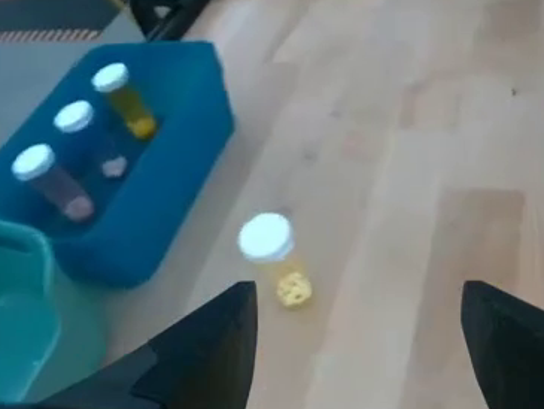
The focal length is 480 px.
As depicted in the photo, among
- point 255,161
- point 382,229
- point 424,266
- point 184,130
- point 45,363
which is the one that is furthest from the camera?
point 255,161

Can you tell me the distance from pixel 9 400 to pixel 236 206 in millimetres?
180

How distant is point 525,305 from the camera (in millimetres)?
87

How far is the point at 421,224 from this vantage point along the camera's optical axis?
28.7 cm

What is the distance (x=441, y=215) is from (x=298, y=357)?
121mm

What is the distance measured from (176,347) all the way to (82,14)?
312.8 centimetres

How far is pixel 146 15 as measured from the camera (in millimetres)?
548

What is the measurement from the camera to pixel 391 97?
367mm

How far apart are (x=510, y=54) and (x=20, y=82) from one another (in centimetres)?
261.6

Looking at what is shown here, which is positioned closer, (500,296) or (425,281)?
(500,296)

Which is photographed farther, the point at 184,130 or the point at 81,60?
the point at 81,60

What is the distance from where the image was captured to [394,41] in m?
0.413

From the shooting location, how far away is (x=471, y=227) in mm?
275

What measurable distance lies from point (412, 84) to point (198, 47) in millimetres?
165

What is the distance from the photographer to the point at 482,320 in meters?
0.091

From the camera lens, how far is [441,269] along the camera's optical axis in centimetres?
26.4

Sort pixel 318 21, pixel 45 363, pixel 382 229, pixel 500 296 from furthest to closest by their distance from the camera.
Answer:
pixel 318 21
pixel 382 229
pixel 45 363
pixel 500 296

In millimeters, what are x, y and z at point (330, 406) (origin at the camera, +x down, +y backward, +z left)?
(101, -236, -29)

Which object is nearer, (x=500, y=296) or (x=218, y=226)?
(x=500, y=296)

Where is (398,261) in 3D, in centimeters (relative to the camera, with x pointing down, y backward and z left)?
(3.4, -27.6, -7.4)

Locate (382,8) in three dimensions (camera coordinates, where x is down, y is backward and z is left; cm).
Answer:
(-18.4, -45.1, -10.5)

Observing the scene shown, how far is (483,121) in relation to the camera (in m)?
0.324

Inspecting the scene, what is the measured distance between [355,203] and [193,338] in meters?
0.246
